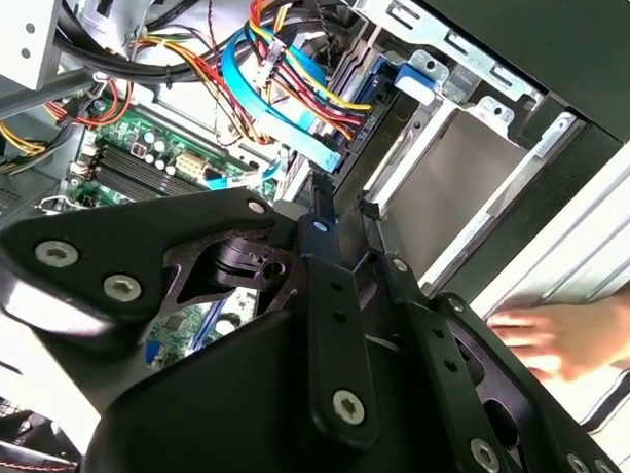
[request] Which is further into the scene, the spot at pixel (211, 453) or the spot at pixel (231, 26)?
[reply] the spot at pixel (231, 26)
[request] distance camera the spot at pixel (238, 422)
(Unit: cm) No need to be exact. Spell it out.
[reply] six centimetres
[request] Which is the more distant of the spot at pixel (572, 444) and the spot at pixel (590, 206)?
[reply] the spot at pixel (590, 206)
[request] Give the depth of the spot at pixel (454, 440) relative to the camera. (Unit: cm) No need to be exact. Spell it out.
[reply] seven centimetres
[request] What's the depth to the spot at pixel (322, 364) (cm)? No need to be exact. Spell it out.
[reply] seven centimetres
